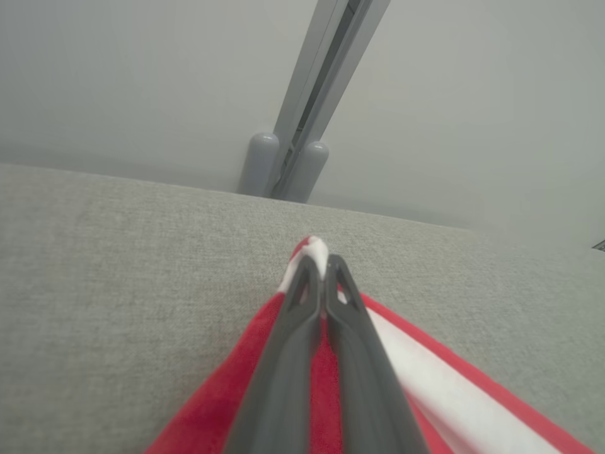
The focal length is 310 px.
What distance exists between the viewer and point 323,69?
1.188 ft

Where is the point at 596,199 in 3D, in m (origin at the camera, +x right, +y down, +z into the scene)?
(0.656, -0.064, 0.622)

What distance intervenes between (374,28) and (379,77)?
0.188 ft

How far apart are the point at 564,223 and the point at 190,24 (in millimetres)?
856

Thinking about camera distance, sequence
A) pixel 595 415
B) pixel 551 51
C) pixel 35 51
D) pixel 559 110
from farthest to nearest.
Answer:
pixel 559 110, pixel 551 51, pixel 35 51, pixel 595 415

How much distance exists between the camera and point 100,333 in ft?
0.341

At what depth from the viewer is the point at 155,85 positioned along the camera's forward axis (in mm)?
345

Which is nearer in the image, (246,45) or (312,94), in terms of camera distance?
(246,45)

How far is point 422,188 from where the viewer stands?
0.541m

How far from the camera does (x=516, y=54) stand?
1.189 feet

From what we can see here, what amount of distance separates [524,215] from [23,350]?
798 mm

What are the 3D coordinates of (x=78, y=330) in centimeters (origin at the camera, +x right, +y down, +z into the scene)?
(-7.3, 3.4, 10.3)

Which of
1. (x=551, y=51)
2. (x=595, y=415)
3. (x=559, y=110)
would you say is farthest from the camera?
(x=559, y=110)

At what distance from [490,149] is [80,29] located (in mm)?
546

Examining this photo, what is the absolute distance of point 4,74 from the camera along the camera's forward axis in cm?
31.3

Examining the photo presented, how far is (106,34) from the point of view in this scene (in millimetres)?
300

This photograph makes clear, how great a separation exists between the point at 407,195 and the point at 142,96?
42.7cm

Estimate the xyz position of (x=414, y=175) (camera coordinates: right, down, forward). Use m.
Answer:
(0.192, -0.088, 0.516)

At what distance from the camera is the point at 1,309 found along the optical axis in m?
0.101

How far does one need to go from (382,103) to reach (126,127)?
0.315 meters

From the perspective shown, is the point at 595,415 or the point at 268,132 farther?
the point at 268,132

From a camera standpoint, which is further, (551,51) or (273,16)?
(551,51)

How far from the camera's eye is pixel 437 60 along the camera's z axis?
1.195ft
